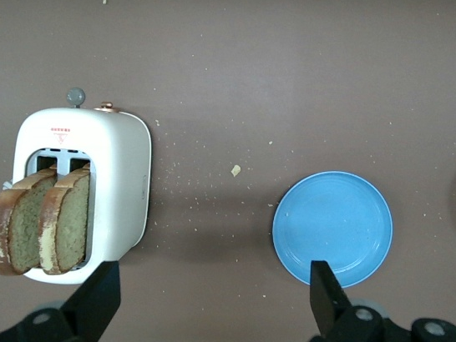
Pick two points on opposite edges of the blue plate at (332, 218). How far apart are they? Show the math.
Physical span ≈ 19.7 cm
Opposite edges: (273, 222), (392, 235)
Apparent span = √((392 - 273)² + (235 - 222)²) = 120 px
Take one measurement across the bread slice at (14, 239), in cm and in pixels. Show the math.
Physical span ≈ 10.4 cm
Opposite edges: (7, 274), (28, 176)
Apparent span = √((28 - 7)² + (274 - 176)²) = 100 px
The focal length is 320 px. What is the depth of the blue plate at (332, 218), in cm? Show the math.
Depth = focal length · physical span / apparent span = 320 · 19.7 / 120 = 52.5 cm
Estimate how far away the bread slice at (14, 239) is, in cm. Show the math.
Depth = focal length · physical span / apparent span = 320 · 10.4 / 100 = 33.3 cm
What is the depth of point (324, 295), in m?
0.123
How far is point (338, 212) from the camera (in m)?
0.546
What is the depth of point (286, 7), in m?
0.538
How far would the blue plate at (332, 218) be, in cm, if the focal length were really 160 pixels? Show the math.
Depth = focal length · physical span / apparent span = 160 · 19.7 / 120 = 26.3 cm
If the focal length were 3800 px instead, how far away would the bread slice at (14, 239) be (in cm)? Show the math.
Depth = focal length · physical span / apparent span = 3800 · 10.4 / 100 = 395.2 cm
